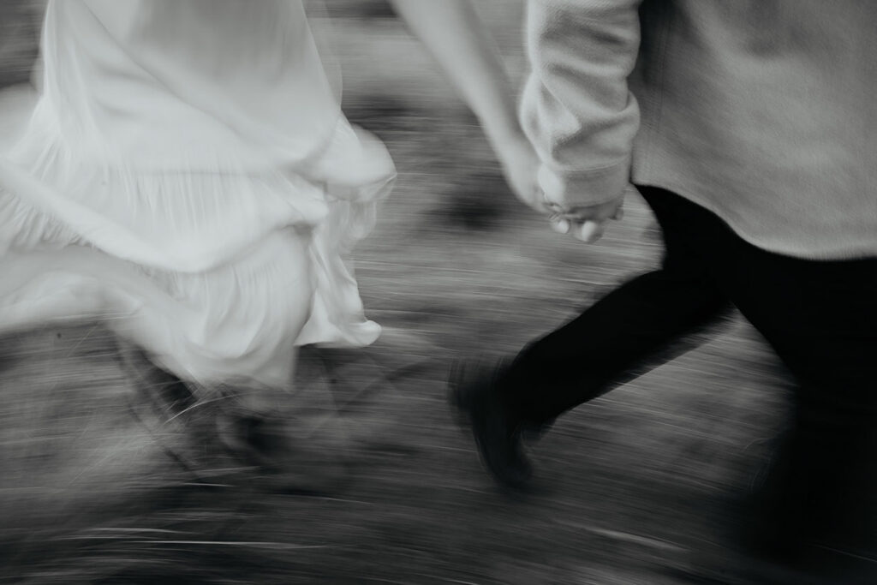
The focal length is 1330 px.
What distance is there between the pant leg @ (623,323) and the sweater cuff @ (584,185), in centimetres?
29 centimeters
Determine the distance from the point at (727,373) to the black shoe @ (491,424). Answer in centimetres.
42 centimeters
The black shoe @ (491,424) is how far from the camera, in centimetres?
232 centimeters
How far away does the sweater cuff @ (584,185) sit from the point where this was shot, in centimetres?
206 centimeters
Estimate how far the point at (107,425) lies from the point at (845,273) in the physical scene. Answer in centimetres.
129 centimeters
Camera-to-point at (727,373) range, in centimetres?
220 centimeters
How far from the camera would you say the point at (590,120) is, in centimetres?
198 centimeters
